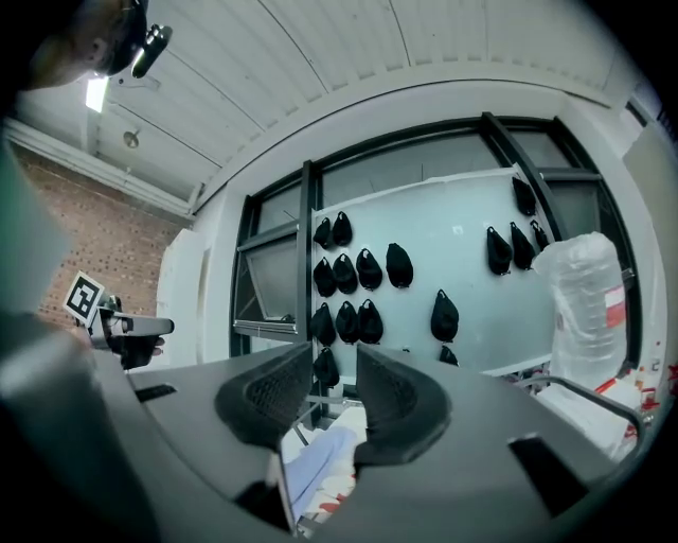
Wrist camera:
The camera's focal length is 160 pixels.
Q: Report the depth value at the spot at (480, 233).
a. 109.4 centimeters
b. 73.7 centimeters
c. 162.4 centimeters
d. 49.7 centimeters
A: b
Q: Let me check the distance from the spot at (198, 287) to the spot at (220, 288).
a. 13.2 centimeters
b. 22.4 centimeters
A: b
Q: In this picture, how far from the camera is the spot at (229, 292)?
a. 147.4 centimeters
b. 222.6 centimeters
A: a
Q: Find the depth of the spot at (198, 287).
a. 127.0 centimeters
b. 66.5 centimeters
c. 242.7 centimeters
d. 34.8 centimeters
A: a
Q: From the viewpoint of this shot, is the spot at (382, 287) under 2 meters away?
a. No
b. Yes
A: b
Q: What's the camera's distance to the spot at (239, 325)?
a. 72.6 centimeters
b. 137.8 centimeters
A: b
